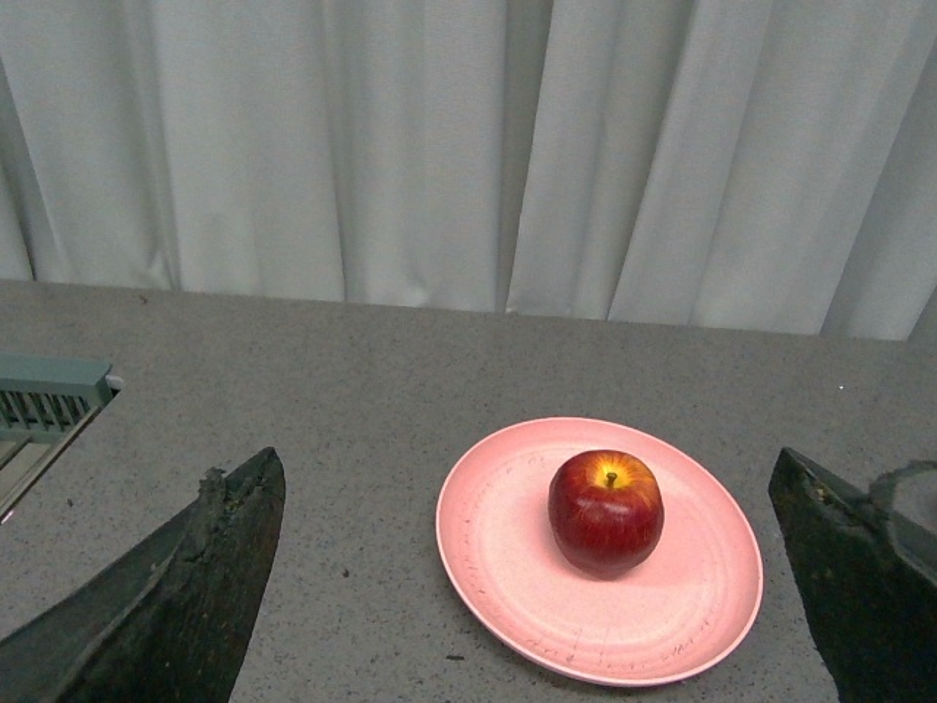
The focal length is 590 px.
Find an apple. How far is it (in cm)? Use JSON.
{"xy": [608, 510], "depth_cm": 36.7}
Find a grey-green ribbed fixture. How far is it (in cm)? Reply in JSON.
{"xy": [44, 403], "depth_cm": 58.0}
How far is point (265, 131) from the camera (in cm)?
61.2
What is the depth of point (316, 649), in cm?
35.3
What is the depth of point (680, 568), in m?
0.409
